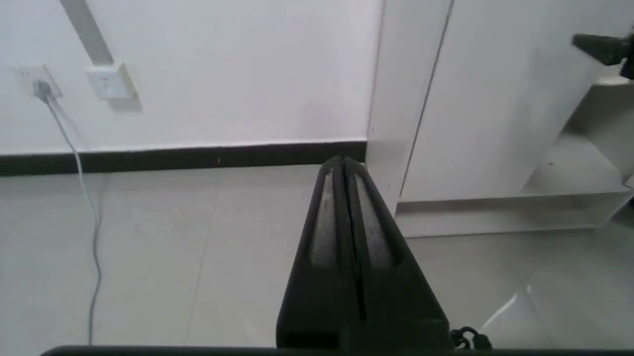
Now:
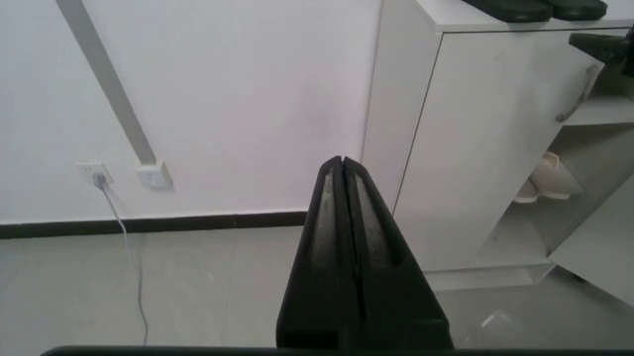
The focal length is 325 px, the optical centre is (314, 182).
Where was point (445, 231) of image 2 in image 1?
[497, 123]
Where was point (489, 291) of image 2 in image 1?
[542, 238]
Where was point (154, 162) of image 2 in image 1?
[110, 62]
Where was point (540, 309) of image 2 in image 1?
[612, 259]
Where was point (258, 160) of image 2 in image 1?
[243, 62]
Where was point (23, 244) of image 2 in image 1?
out of view
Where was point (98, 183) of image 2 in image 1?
[40, 93]
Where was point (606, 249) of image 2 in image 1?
out of view
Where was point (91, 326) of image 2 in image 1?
[26, 278]
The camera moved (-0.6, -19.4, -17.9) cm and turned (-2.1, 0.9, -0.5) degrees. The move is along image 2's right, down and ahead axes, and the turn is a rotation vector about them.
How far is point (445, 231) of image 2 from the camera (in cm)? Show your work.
Same point in image 1: (497, 123)
Lens distortion: small
Corrected for the turn = (497, 123) rotated by (2.1, -0.9, 0.5) degrees = (492, 113)
Shift in y = 113 − 231 = -118 px
Pixels from centre = 113 − 182 = -69 px
Depth = (focal length × move down − pixels from centre × move ahead) ÷ shift = (325 × (-19.4) − (-69) × (-17.9)) ÷ (-118) = (-6305 − 1235.1) ÷ (-118) = -7540.1 ÷ (-118) = 63.9 cm
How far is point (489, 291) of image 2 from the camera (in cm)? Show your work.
Same point in image 1: (542, 238)
Lens distortion: small
Corrected for the turn = (542, 238) rotated by (2.1, -0.9, 0.5) degrees = (533, 227)
Shift in y = 227 − 291 = -64 px
Pixels from centre = 227 − 182 = 45 px
Depth = (focal length × move down − pixels from centre × move ahead) ÷ shift = (325 × (-19.4) − 45 × (-17.9)) ÷ (-64) = (-6305 − (-805.5)) ÷ (-64) = -5499.5 ÷ (-64) = 85.9 cm
